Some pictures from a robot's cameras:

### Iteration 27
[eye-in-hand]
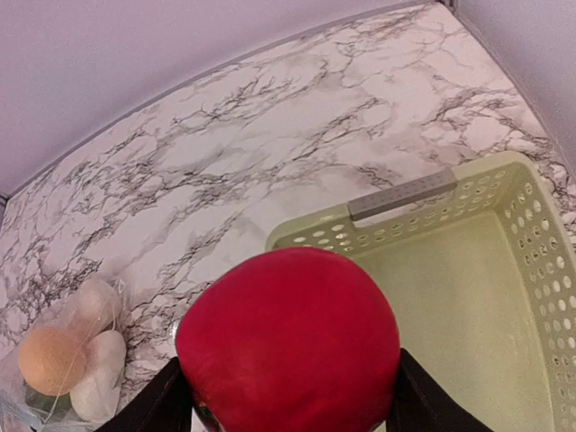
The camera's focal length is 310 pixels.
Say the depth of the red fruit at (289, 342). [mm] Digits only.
71

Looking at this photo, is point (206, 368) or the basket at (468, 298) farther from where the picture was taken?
basket at (468, 298)

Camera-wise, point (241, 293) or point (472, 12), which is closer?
point (241, 293)


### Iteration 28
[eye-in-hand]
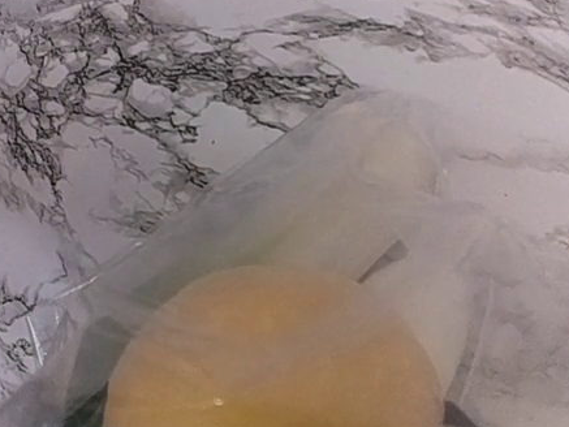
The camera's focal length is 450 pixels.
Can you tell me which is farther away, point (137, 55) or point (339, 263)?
point (137, 55)


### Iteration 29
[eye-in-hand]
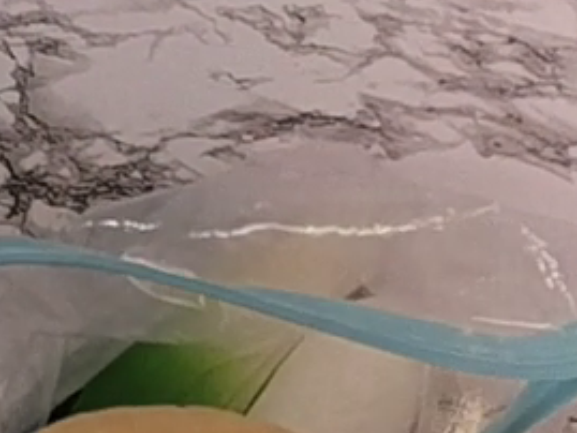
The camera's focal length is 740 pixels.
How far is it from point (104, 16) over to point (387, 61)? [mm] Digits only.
184

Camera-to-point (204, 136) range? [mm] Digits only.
386

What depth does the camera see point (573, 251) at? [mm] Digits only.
325


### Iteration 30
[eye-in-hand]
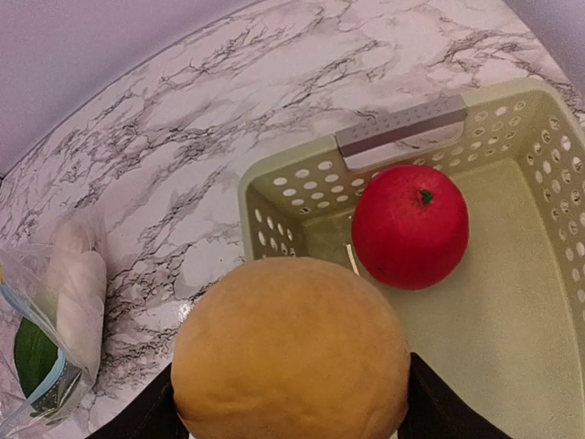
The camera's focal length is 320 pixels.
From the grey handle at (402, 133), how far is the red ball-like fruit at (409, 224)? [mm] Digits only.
52

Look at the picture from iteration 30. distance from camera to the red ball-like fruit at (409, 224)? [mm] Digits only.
157

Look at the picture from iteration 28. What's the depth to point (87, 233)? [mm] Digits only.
232

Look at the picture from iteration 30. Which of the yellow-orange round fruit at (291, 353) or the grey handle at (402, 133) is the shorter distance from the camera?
yellow-orange round fruit

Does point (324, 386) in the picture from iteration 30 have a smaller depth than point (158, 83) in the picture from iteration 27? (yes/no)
yes

